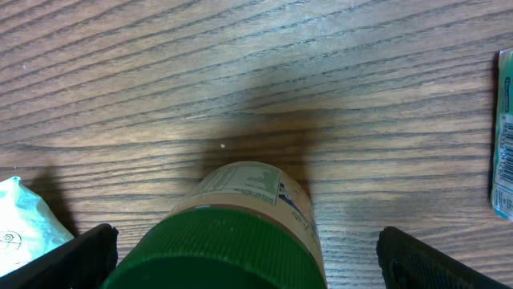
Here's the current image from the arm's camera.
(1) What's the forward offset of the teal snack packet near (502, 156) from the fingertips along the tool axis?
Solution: About 0.030 m along the axis.
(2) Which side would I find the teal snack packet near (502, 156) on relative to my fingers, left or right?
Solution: Should be right.
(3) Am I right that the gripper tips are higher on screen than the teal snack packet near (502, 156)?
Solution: No.
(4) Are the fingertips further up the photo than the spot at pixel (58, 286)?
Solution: Yes.
